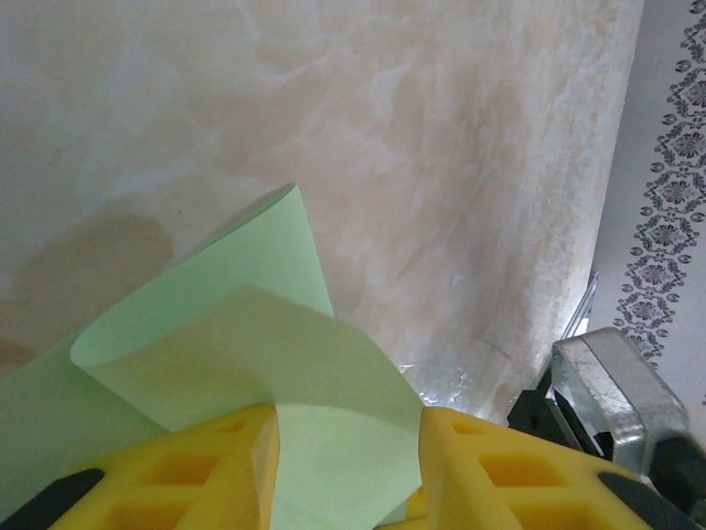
the paper at pixel column 249, row 331 up/down offset (gripper frame) (millimetres; count up as positive) ... +20
the paper at pixel column 249, row 331 sideways correction (millimetres; use signs: + is left) ... +21
distance from camera to the paper at pixel column 249, row 331 (millimetres) ... 92
